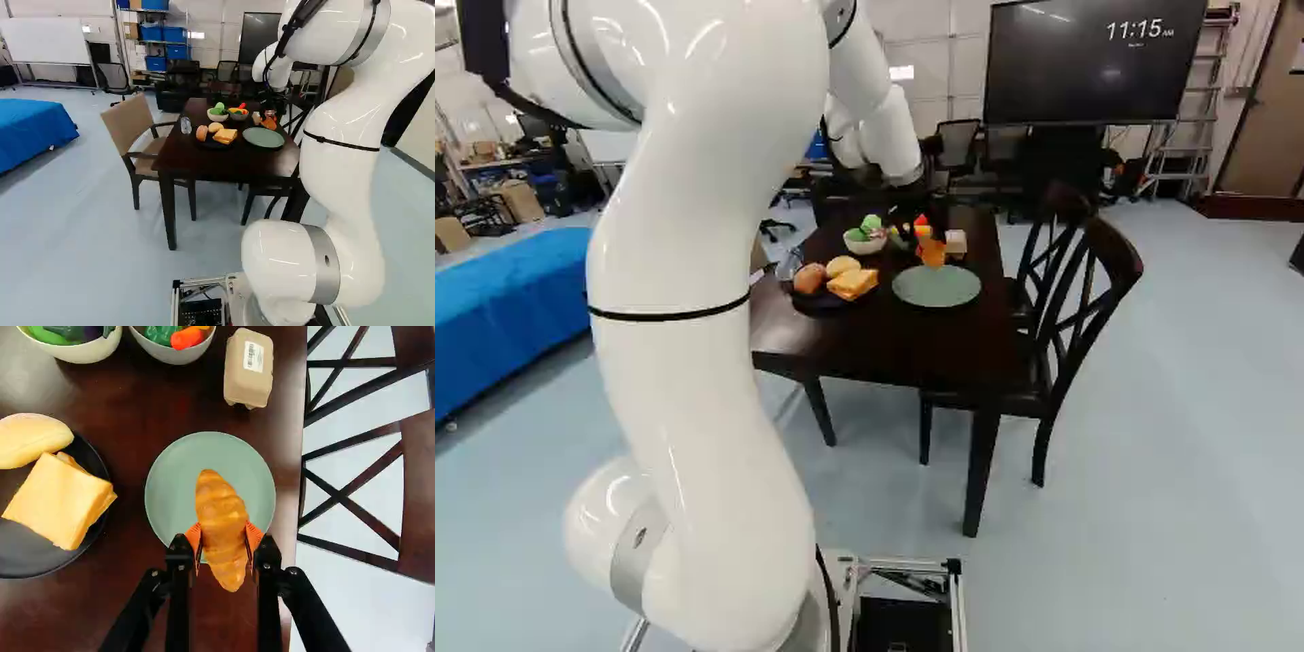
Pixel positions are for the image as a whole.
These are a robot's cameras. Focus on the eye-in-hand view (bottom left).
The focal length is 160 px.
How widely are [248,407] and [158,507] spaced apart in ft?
0.937

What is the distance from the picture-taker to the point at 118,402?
0.988ft

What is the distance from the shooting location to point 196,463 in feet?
1.042

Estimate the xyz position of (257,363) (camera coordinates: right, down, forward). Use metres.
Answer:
(0.065, -0.249, 0.302)

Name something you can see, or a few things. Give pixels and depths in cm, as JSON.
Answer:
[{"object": "plate", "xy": [170, 482], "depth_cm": 30.3}, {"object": "croissant", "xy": [218, 504], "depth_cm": 16.9}]

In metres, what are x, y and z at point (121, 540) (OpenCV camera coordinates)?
(-0.178, 0.080, 0.284)

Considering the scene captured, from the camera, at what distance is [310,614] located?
0.092 m

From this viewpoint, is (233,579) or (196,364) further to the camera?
(196,364)

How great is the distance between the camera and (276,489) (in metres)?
0.363

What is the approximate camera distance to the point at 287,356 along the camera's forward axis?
0.397 metres

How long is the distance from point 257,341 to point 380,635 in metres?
1.972

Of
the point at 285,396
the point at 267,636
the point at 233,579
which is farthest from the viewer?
the point at 285,396

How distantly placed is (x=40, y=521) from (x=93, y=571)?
11.0 cm

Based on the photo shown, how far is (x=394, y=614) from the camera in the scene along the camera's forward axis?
1.230 metres

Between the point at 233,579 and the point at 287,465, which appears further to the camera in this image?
the point at 287,465

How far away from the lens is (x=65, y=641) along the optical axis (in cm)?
25.0

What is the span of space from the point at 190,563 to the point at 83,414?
340 millimetres

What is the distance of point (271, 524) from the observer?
1.162ft
